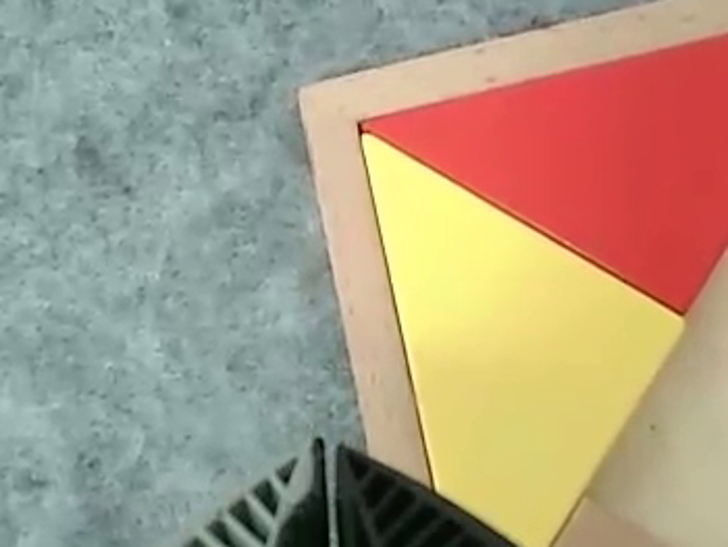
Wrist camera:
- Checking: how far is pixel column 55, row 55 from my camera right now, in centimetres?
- 20.4 centimetres.
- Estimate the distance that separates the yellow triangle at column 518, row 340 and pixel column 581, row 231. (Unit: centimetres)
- 2.3 centimetres.
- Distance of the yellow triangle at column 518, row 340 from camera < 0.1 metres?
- Nope.
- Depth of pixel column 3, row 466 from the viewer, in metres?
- 0.181 metres.
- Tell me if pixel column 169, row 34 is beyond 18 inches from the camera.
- Nope.
